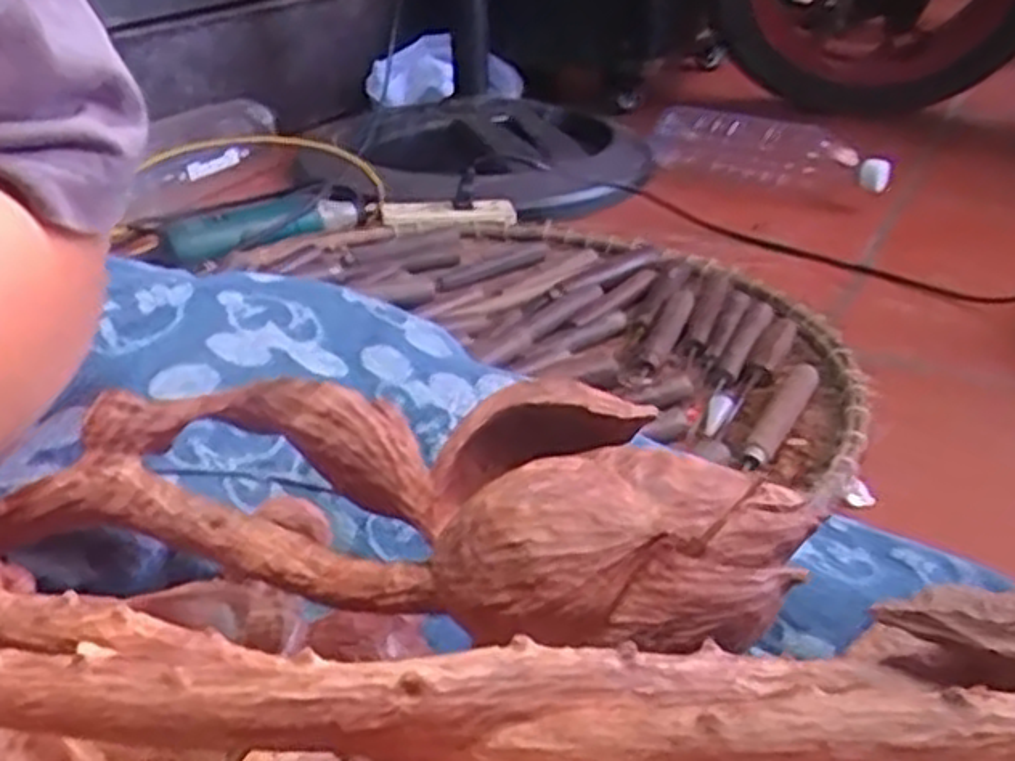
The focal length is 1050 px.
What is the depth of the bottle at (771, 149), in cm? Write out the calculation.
Edge pixels: (651, 134), (892, 171)
Physical size ~ 25.9 cm
Apparent size = sqrt((892 - 651)**2 + (171 - 134)**2) = 244 px
Distance = focal length * physical size / apparent size = 1050 * 25.9 / 244 = 111.5 cm
